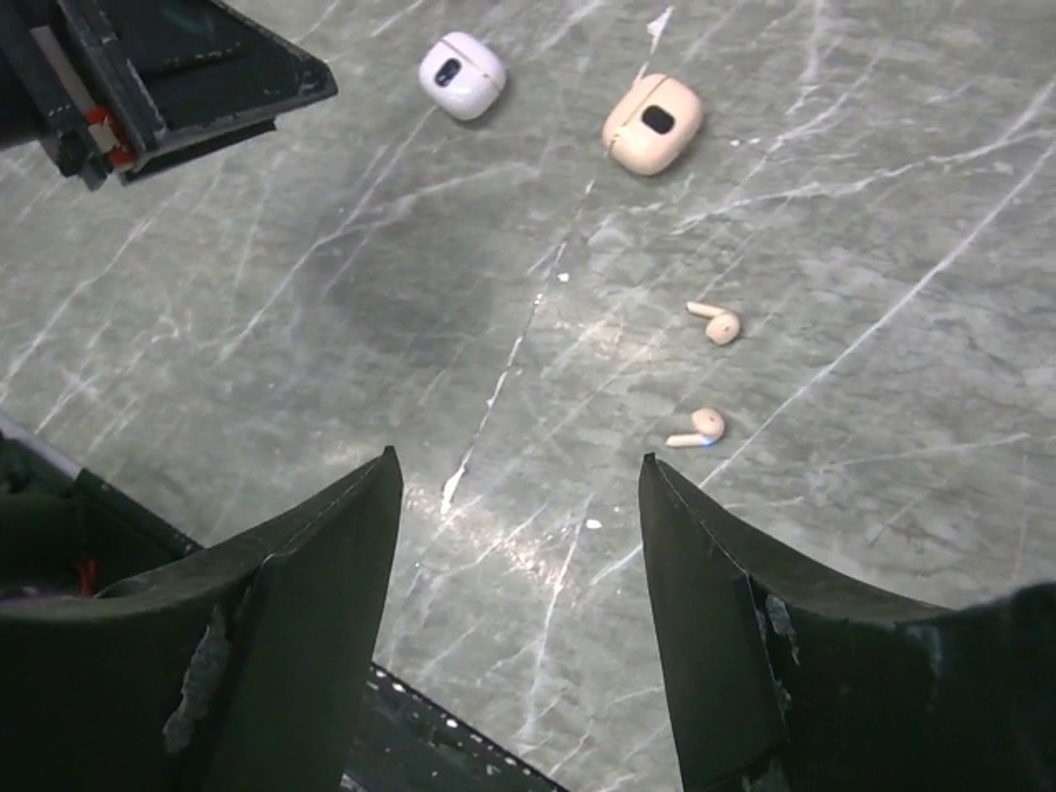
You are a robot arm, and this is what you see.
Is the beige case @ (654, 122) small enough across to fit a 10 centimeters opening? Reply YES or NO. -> YES.
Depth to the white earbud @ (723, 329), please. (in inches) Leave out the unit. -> 13.4
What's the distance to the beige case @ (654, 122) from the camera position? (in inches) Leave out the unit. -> 13.9
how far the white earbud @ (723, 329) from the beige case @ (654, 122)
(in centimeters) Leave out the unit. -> 11.9
